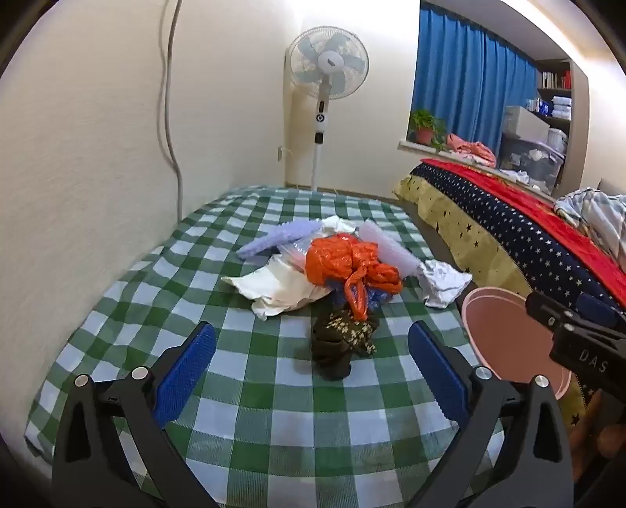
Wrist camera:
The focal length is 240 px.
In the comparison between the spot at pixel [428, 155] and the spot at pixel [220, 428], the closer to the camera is the spot at pixel [220, 428].
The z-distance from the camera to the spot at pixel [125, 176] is 24 centimetres.
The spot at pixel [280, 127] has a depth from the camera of 116 centimetres.
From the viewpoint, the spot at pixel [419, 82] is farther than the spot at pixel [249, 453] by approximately 155 centimetres.
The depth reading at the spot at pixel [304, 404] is 17 centimetres.
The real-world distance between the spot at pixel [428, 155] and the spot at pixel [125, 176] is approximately 174 centimetres.
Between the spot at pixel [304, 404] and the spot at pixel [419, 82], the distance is 252 centimetres.
